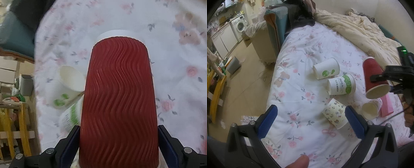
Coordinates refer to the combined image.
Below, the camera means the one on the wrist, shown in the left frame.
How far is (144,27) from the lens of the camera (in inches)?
8.39

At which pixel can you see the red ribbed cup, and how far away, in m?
[118,110], 0.082 m

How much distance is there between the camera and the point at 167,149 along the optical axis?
7.3 cm

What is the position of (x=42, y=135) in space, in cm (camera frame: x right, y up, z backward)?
(-18.7, -14.4, -29.4)

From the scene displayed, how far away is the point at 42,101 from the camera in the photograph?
318mm

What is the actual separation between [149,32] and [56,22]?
0.34m

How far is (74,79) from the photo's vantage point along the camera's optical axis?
0.772 feet

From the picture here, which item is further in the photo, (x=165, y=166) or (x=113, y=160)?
(x=165, y=166)

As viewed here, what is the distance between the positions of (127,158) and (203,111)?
155mm

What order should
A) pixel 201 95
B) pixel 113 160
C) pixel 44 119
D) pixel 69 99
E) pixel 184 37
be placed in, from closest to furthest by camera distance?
pixel 113 160
pixel 201 95
pixel 184 37
pixel 69 99
pixel 44 119

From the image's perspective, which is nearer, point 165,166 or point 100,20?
point 165,166

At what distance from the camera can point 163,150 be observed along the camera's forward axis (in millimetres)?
79

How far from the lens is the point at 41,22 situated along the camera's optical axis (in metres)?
0.42

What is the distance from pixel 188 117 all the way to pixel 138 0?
0.28 m

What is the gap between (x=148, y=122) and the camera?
0.08 meters

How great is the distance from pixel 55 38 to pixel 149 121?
1.259 ft

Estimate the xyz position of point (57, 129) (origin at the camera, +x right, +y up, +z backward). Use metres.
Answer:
(-0.128, -0.117, -0.285)

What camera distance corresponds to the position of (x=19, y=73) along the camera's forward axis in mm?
1948
